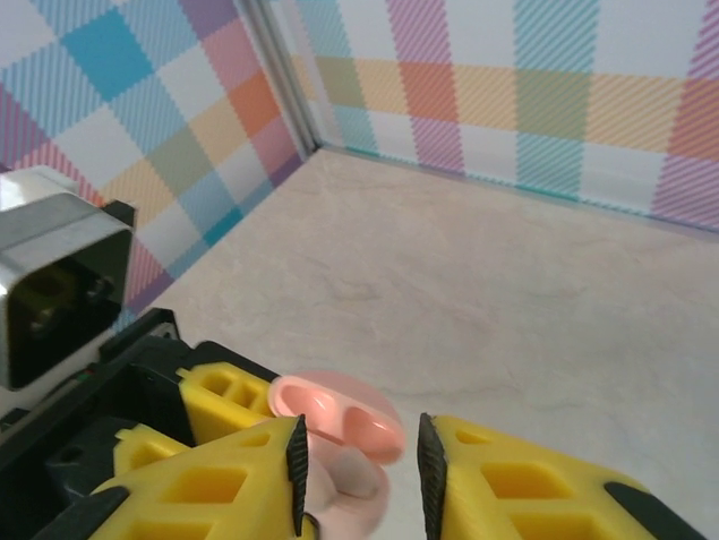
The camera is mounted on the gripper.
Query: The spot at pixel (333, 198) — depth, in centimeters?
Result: It's roughly 73.9cm from the lens.
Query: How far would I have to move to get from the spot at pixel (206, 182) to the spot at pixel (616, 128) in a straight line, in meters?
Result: It's about 0.614m.
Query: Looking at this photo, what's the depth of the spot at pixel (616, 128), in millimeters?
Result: About 510mm from the camera.
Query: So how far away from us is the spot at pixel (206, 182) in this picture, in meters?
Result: Maybe 0.764m.
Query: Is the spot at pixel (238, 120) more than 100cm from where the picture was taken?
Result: no
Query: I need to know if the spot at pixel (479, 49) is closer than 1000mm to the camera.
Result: yes
